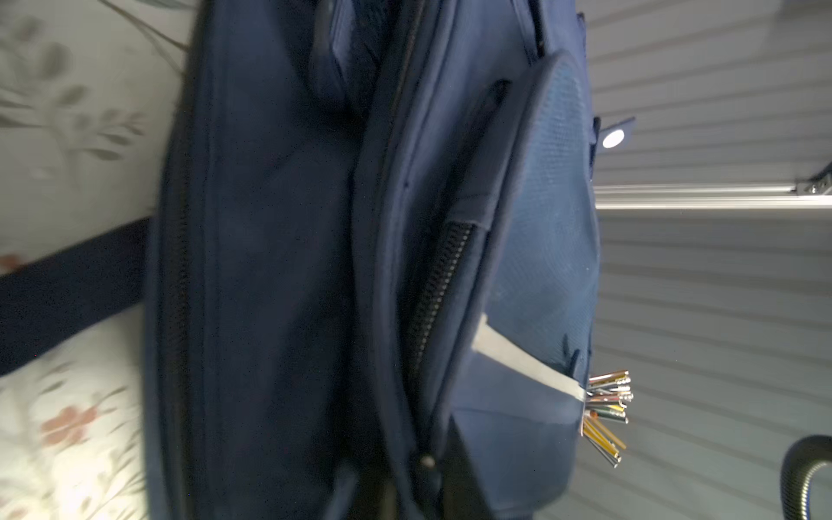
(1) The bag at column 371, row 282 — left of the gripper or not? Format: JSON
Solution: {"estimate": true}
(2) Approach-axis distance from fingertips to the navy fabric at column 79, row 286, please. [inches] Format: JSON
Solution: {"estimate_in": 0.9}
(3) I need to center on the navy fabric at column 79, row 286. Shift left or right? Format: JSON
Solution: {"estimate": "left"}
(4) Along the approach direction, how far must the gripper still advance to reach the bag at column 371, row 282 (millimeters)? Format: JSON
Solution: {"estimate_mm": 9}
